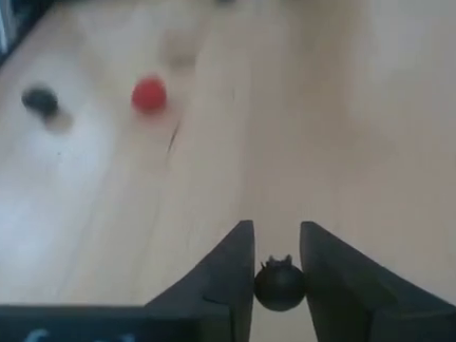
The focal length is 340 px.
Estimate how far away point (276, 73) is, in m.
0.252
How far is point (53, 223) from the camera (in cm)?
20.7
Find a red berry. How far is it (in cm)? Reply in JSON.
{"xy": [148, 96], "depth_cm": 24.9}
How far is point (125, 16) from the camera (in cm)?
37.8
